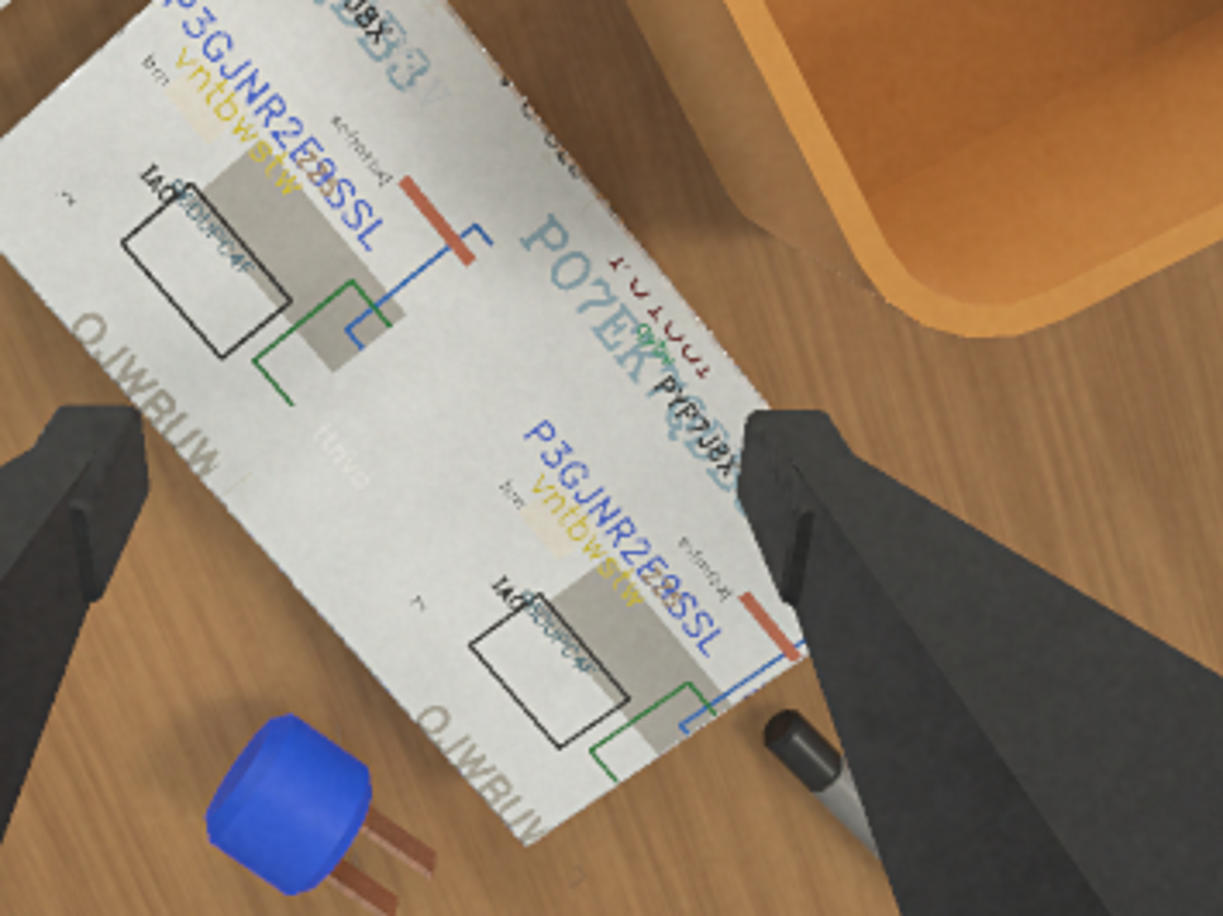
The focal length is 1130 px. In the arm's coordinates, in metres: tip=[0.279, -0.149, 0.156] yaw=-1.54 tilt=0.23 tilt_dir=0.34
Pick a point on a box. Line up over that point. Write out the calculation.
Box: at (404, 349)
Spot straight below the gripper: (474, 323)
Error right in the picture ~ -0.012 m
Error up in the picture ~ -0.005 m
Picture right, in the arm's axes = (cos(yaw), sin(yaw)) = (cos(-1.54), sin(-1.54)) = (0.031, -1.000)
Picture up, in the arm's axes = (-sin(yaw), cos(yaw)) = (1.000, 0.031)
Move = error right * picture right + error up * picture up = -0.012 * (0.031, -1.000) + (-0.005) * (1.000, 0.031) = (-0.005, 0.012) m
Target = tip + move = (0.279, -0.149) + (-0.005, 0.012) = (0.274, -0.137) m
Length of the move = sqrt((-0.005)**2 + 0.012**2) = 0.013 m
Lined up before the move (within 0.02 m)? 0.013 < 0.02, so yes
